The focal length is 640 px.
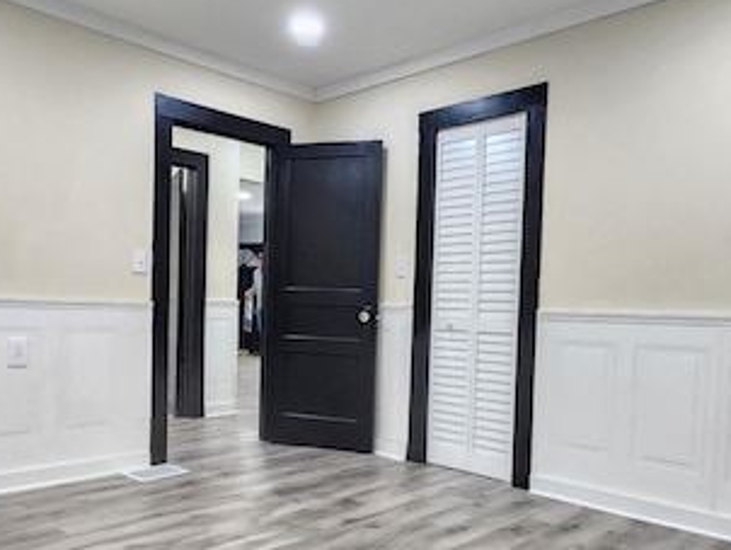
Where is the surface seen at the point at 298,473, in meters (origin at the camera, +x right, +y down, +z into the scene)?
(-0.41, 1.21, 3.71)

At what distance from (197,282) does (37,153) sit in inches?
84.4

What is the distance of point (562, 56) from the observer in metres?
3.62

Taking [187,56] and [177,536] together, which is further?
[187,56]

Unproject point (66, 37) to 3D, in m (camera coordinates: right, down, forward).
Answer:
(-1.64, -1.27, 3.60)

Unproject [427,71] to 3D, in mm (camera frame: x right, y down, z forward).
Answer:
(392, -1288, 4285)

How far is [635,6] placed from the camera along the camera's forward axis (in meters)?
3.35

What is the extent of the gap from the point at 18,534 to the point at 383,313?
2.55m

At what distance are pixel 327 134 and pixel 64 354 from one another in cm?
246

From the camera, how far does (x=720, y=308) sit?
9.72ft

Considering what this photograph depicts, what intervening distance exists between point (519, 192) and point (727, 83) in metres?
1.12

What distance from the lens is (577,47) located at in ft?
11.7

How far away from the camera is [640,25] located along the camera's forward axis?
11.0 ft

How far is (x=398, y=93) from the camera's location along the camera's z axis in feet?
14.6

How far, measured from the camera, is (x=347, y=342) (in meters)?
4.42

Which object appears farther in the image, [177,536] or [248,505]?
[248,505]

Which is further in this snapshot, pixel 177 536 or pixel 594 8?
pixel 594 8

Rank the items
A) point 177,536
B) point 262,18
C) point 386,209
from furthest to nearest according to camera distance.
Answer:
point 386,209 → point 262,18 → point 177,536

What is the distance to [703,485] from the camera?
2906 mm

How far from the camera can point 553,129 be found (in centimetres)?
363

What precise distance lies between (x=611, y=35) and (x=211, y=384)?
162 inches

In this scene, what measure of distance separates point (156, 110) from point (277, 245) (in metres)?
1.23

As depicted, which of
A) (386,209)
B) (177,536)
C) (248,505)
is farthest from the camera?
(386,209)
